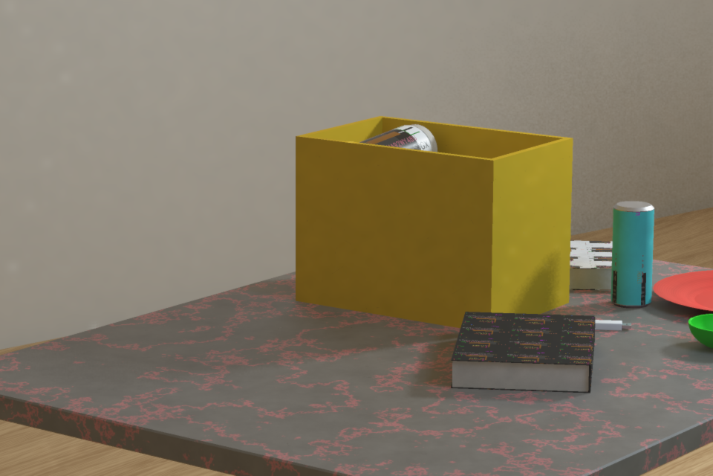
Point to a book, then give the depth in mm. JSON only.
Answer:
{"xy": [524, 352], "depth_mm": 2972}

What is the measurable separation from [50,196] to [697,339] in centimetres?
267.1

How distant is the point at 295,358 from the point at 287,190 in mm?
2959

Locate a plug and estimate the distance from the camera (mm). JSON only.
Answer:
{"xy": [611, 325], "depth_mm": 3214}

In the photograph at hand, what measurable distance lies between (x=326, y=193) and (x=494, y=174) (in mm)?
257

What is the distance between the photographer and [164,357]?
307.4cm

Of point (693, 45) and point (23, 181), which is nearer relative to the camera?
point (23, 181)

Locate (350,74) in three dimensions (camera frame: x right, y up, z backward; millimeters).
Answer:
(-15, 390, -6097)

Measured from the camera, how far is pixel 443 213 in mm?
3208

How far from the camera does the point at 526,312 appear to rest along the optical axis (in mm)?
3268

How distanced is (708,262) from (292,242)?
1097 millimetres

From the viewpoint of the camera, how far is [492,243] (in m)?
3.17

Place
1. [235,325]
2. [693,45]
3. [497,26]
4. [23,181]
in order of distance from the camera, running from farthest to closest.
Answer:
1. [693,45]
2. [497,26]
3. [23,181]
4. [235,325]

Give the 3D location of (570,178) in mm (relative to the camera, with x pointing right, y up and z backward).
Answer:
(279, 77, -3323)

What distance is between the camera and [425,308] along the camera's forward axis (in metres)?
3.25

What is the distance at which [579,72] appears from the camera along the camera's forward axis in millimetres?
6646

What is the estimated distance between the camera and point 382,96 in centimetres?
618.1

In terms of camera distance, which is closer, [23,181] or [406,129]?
[406,129]

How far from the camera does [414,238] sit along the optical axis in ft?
10.63
